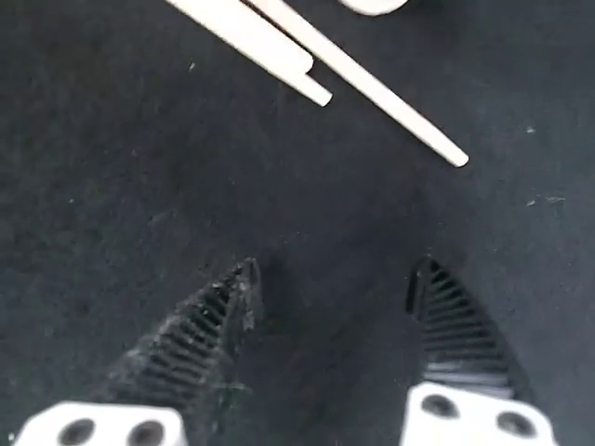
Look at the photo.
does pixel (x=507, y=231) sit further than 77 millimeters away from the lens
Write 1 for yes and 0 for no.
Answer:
1
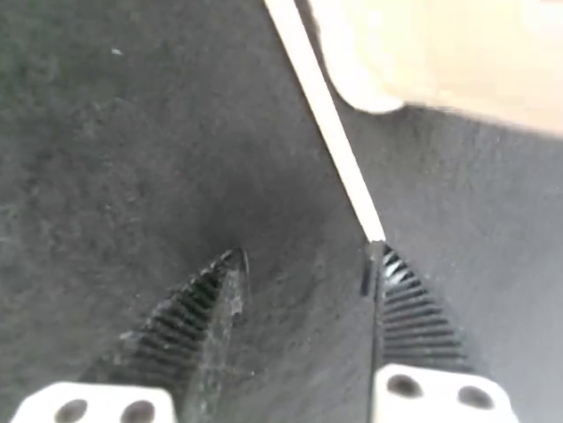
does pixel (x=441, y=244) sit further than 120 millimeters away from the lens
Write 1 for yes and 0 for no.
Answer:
1
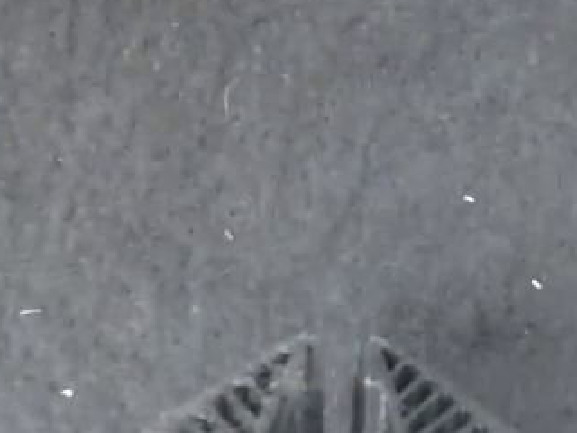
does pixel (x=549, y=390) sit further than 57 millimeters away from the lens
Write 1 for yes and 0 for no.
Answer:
1
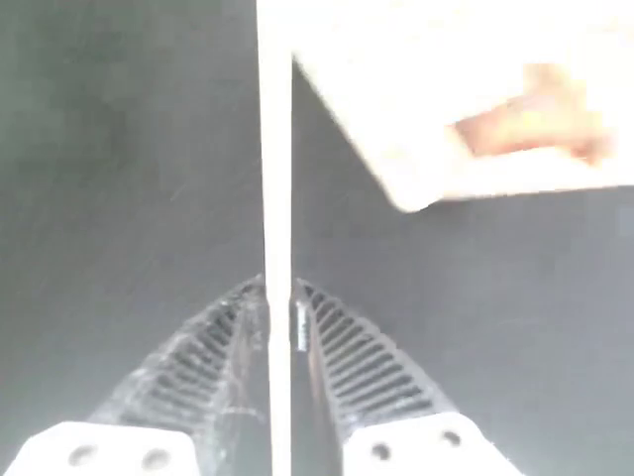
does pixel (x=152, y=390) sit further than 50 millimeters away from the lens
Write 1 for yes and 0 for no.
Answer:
1
